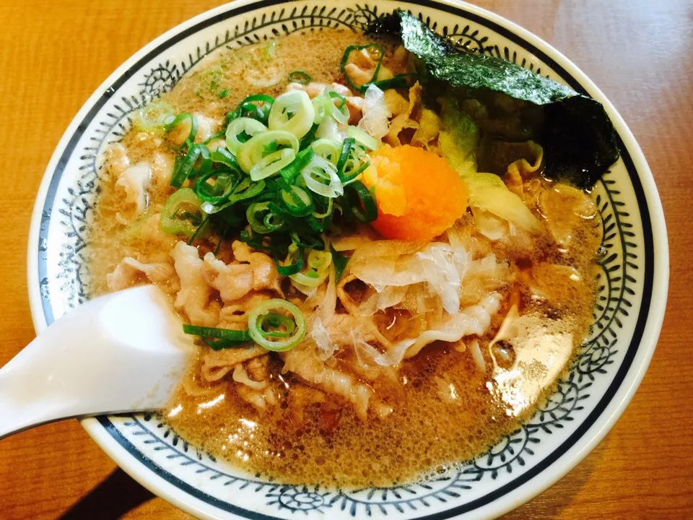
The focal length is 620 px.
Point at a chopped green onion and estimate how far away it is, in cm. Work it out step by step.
Position in the image: (217, 333)
Opposite edges: (182, 328), (251, 337)
Apparent size = sqrt((251 - 182)**2 + (337 - 328)**2) = 70 px
Physical size ~ 2.2 cm
Distance = focal length * physical size / apparent size = 620 * 2.2 / 70 = 19.5 cm
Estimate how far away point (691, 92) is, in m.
0.271
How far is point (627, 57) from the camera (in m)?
0.282
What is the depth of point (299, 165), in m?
0.202
